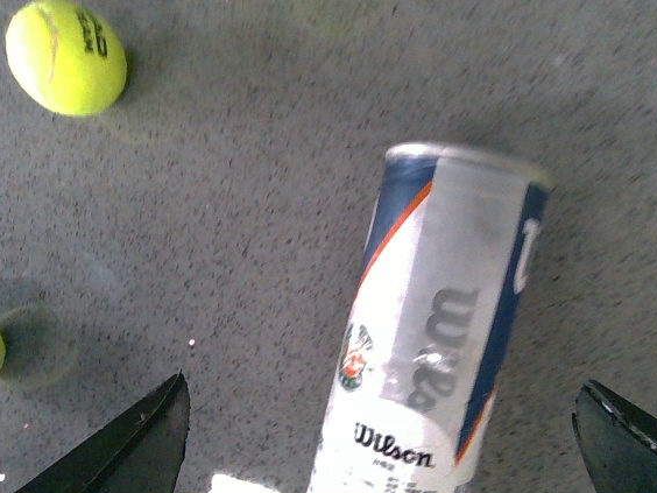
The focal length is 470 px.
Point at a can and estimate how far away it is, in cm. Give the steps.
Position in the image: (457, 216)
Opposite edges: (342, 342), (494, 378)
Size in pixels = √((494 − 342)² + (378 − 342)²) = 156 px
Real size ≈ 6.5 cm
Distance = focal length × real size ÷ size in pixels = 470 × 6.5 ÷ 156 = 19.6 cm
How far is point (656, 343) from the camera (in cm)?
22.1
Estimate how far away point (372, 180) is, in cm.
26.8
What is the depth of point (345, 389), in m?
0.20
